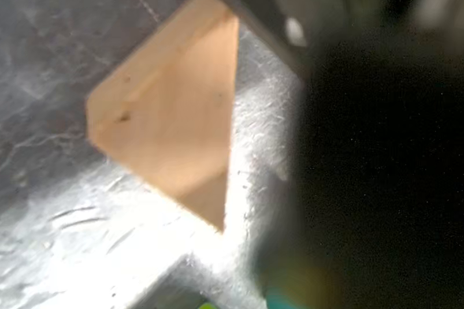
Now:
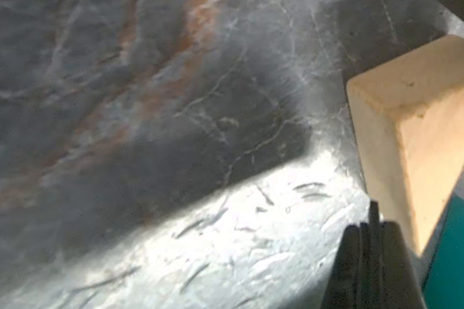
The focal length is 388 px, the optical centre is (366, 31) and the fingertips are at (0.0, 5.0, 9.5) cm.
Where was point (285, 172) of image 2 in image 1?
[31, 204]
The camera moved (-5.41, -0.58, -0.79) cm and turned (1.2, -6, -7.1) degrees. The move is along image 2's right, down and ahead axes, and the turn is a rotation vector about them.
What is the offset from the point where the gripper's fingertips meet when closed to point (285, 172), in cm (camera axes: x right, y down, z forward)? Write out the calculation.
In image 1: (31, 204)
Lens distortion: small
With the camera's turn undone = (31, 204) rotated by (-1.2, 6, 7.1) degrees = (77, 162)
Disparity in x = 77 - 285 = -208 px
Pixels from centre = 77 - 366 = -289 px
Depth = (focal length * move right - pixels from centre * move ahead) / disparity = (388 * (-5.41) - (-289) * (-0.79)) / (-208) = (-2099.08 - 228.31) / (-208) = -2327.39 / (-208) = 11.2 cm
Right of the camera ~ -2.3 cm
Down from the camera ~ 3.8 cm
From the fingertips = (right, down, depth) - fingertips = (-2.3, 3.8, 11.2) - (0.0, 5.0, 9.5) = (-2.3, -1.2, 1.7) cm
Would closing now pinch that exact spot? no
